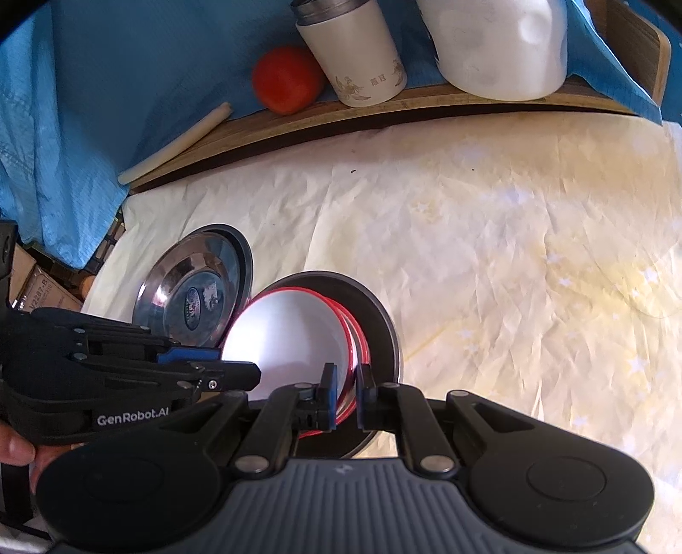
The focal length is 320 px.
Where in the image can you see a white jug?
(498, 46)

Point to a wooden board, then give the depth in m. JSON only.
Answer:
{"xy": [383, 111], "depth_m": 0.224}

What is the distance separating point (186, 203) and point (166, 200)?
5.1cm

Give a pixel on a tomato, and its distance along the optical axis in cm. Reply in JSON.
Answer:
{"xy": [287, 79], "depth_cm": 21.3}

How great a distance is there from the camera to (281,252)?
27.1cm

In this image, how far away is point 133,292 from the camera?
0.348 meters

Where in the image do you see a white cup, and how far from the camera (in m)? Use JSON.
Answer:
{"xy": [353, 56], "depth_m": 0.173}

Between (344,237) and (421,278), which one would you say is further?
(344,237)

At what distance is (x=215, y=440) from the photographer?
6.5 centimetres

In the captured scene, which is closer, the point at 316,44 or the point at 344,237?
the point at 316,44

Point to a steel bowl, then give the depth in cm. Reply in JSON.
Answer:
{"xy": [379, 323], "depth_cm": 16.7}

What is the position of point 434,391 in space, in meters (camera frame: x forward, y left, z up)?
(0.184, -0.053, -0.054)

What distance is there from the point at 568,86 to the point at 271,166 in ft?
0.982

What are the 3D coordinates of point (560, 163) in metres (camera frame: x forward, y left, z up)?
(0.183, -0.161, 0.107)

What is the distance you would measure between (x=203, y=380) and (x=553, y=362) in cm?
19.5

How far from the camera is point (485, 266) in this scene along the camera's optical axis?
19.8 cm

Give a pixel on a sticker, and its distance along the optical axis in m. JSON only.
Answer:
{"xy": [192, 290], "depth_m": 0.296}

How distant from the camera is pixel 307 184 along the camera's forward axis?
0.957ft

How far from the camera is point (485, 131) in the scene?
0.213 meters

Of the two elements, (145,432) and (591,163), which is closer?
(145,432)

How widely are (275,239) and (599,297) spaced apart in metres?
0.266

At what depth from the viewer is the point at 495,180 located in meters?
0.214

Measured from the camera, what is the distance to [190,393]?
0.409ft
